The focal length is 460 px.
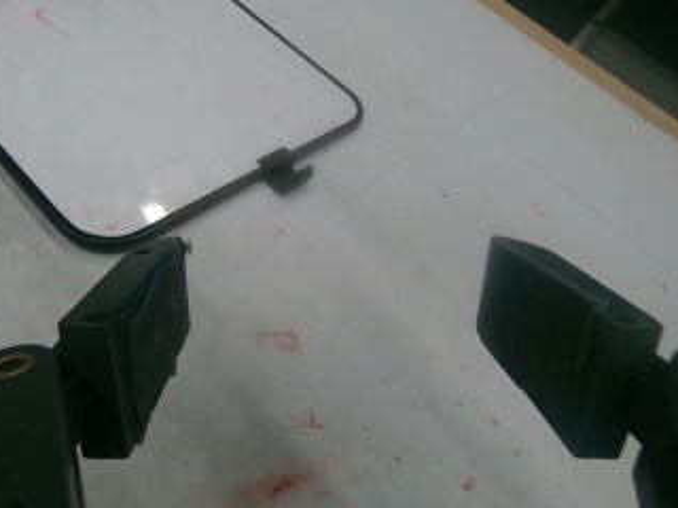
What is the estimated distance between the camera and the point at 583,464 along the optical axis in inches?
6.67

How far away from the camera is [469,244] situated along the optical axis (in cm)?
21.6

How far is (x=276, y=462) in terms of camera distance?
132mm

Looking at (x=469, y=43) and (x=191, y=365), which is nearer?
(x=191, y=365)

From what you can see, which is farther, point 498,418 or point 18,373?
point 498,418

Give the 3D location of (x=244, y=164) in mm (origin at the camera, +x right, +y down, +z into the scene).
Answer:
(-40, -38, 191)

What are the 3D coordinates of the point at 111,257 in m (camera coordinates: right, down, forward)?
(-0.076, 0.001, 0.148)

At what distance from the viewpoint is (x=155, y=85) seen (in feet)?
0.650

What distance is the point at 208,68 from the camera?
0.218m

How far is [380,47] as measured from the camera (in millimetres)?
293

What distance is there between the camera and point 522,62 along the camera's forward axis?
0.351 metres

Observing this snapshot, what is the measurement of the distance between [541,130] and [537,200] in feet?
0.234

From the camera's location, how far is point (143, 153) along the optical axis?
0.175m

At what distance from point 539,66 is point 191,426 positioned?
35.2cm

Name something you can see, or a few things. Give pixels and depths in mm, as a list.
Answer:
- clip [287, 170]: 196 mm

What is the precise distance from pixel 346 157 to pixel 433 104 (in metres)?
0.086

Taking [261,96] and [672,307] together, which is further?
[672,307]

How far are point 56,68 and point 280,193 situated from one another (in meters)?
0.109
